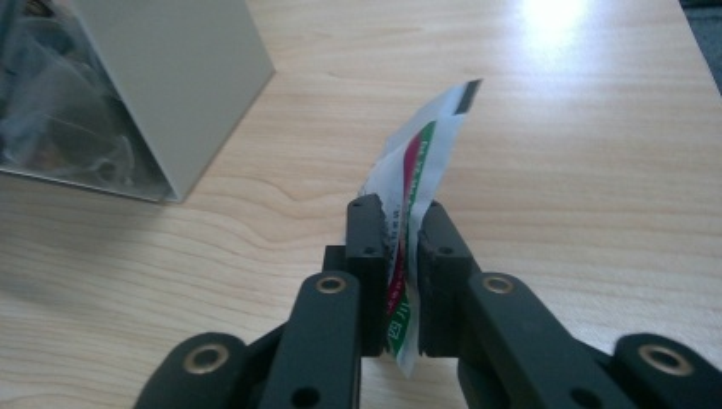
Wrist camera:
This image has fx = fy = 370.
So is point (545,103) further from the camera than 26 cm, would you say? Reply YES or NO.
NO
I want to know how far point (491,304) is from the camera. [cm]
6.5
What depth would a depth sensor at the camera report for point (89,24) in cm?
15.2
